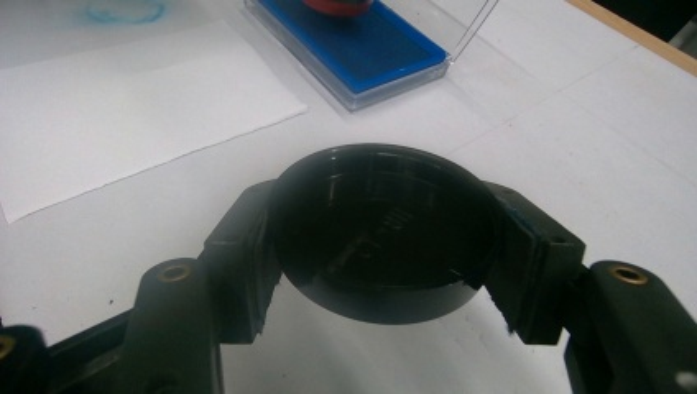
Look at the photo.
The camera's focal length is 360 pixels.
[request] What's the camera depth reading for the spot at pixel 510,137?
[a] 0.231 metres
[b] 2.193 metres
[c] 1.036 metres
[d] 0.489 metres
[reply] a
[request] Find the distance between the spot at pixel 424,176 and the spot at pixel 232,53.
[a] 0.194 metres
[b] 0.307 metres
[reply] a
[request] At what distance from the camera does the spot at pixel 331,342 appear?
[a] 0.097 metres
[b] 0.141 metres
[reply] b
